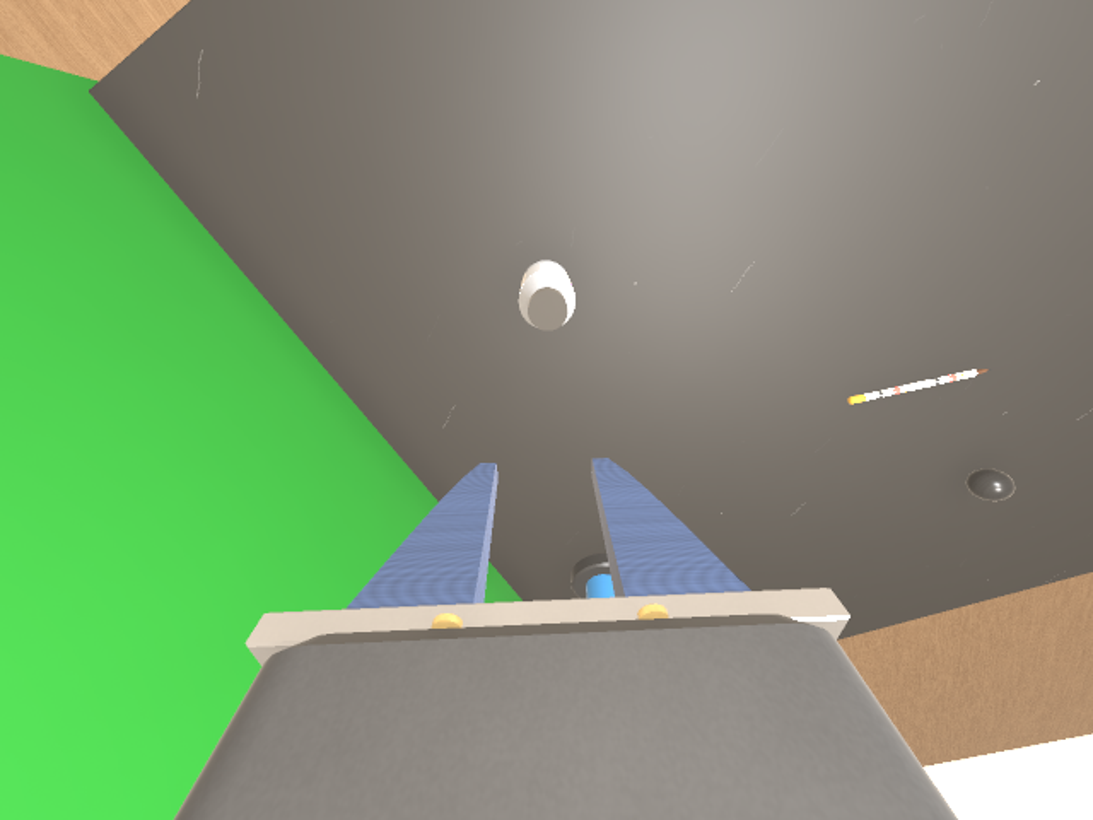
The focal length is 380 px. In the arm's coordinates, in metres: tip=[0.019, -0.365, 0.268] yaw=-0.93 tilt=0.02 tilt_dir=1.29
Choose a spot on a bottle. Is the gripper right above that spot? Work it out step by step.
Bottle: at (547, 298)
Spot straight below the gripper: (541, 313)
Gap right in the picture ≈ 0.006 m
Gap up in the picture ≈ 0.011 m
Picture right, in the arm's axes = (cos(yaw), sin(yaw)) = (cos(-0.93), sin(-0.93)) = (0.598, -0.802)
Picture up, in the arm's axes = (-sin(yaw), cos(yaw)) = (0.802, 0.598)
Move = gap right × picture right + gap up × picture up = 0.006 × (0.598, -0.802) + 0.011 × (0.802, 0.598) = (0.012, 0.002) m
Target = tip + move = (0.019, -0.365) + (0.012, 0.002) = (0.031, -0.363) m
Distance to move = √(0.012² + 0.002²) = 0.012 m
Lined up (within 0.02 m)? 0.012 < 0.02, so yes
